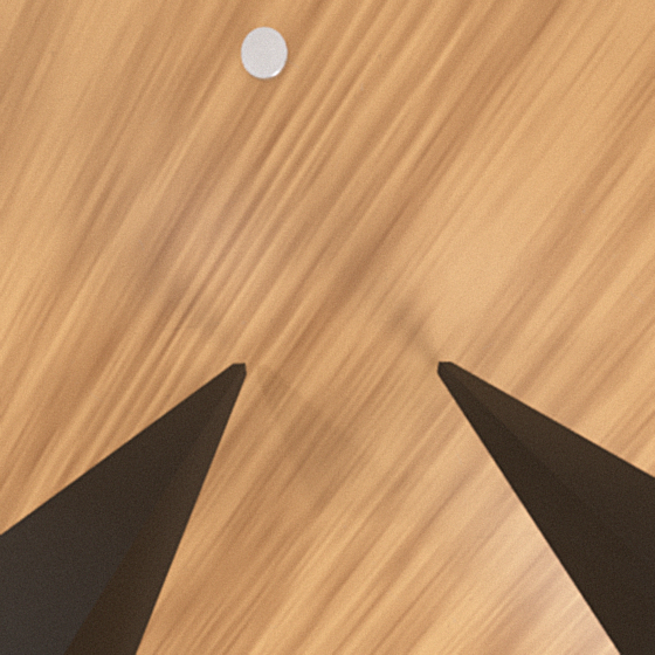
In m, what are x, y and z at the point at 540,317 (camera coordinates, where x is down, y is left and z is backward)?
(-0.004, -0.093, -0.121)

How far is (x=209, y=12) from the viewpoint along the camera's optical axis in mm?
117

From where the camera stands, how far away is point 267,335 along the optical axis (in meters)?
0.13

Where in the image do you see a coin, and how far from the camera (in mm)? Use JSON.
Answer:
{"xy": [264, 54], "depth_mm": 115}

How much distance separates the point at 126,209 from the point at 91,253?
0.087ft

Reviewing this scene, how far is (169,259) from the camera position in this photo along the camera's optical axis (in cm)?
12.8

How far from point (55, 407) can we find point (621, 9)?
0.985 ft

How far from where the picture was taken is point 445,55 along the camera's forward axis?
11.3cm

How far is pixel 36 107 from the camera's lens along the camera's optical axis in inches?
4.90

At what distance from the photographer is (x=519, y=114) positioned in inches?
4.47

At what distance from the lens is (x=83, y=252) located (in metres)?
0.13

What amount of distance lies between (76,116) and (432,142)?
6.18 inches

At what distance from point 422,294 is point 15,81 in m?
0.20

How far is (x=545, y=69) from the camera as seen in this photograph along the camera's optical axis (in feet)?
0.37

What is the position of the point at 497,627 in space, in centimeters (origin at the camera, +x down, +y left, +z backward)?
(14.7, -8.3, -13.6)
